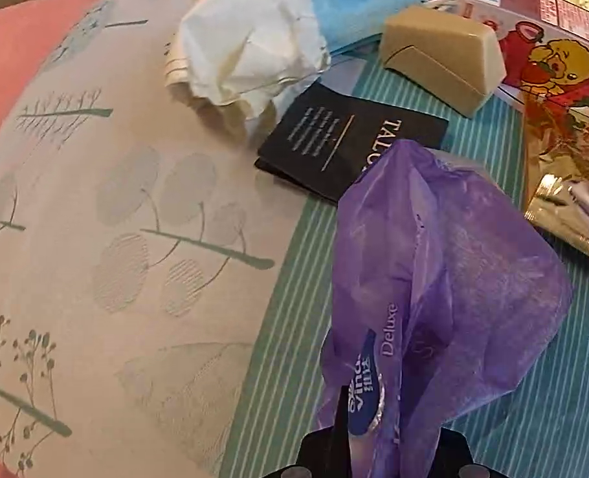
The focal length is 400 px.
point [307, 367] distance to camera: 5 inches
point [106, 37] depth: 9 inches
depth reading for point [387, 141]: 6 inches
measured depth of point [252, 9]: 5 inches
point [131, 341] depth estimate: 6 inches
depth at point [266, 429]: 5 inches
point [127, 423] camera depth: 5 inches
